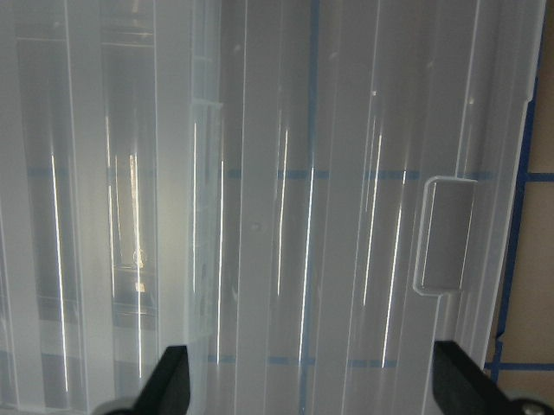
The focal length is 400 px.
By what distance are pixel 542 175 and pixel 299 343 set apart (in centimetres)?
34.5

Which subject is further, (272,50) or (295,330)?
(295,330)

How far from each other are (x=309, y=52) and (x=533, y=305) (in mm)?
399

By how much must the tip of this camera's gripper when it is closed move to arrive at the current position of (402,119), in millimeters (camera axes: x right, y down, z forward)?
(125, -154, 284)

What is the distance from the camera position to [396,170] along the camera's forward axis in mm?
455

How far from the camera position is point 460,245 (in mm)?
471

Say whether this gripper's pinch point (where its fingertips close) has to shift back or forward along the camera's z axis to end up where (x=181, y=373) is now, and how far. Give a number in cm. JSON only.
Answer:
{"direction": "back", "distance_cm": 2.5}

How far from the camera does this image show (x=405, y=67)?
17.01 inches

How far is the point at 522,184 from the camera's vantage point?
453mm

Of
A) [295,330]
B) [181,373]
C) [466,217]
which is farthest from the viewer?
[295,330]

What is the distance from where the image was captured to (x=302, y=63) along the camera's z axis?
0.436m

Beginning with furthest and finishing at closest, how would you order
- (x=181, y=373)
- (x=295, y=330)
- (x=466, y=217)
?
(x=295, y=330), (x=466, y=217), (x=181, y=373)

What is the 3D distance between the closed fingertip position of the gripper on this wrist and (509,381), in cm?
47.4

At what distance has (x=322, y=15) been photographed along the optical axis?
16.73 inches

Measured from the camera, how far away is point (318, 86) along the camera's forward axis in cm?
44.0

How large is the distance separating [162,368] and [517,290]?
48.1cm

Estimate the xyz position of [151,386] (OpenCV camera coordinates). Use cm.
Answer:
(-3.7, 5.2, 11.7)

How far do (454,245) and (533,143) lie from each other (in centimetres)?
14.1

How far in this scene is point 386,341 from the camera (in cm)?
50.1

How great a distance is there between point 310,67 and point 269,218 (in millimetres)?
174

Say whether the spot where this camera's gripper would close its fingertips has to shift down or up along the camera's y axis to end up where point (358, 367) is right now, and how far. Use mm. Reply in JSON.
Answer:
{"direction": "down", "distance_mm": 146}

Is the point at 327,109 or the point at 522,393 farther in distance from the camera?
the point at 522,393

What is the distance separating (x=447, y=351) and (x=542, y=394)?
1.652 ft

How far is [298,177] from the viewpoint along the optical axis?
1.511 ft

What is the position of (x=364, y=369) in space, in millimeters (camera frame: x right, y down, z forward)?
(109, 206, 511)

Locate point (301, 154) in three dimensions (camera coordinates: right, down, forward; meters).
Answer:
(0.026, -0.060, 0.455)

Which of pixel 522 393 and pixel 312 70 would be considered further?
pixel 522 393
